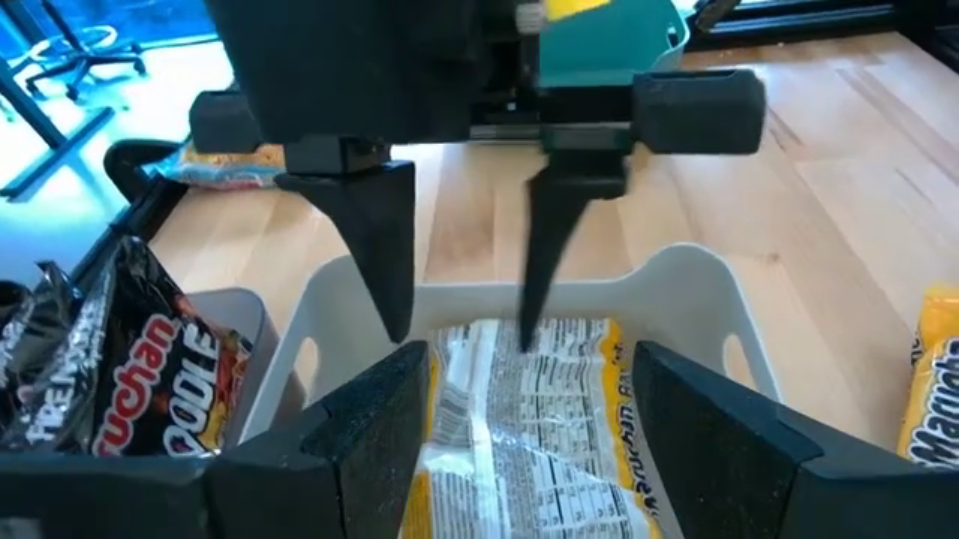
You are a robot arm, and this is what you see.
gripper-frame offset to the yellow packet @ (926, 446) (m; positive means right and down and forward) = 0.174, 0.080, 0.067
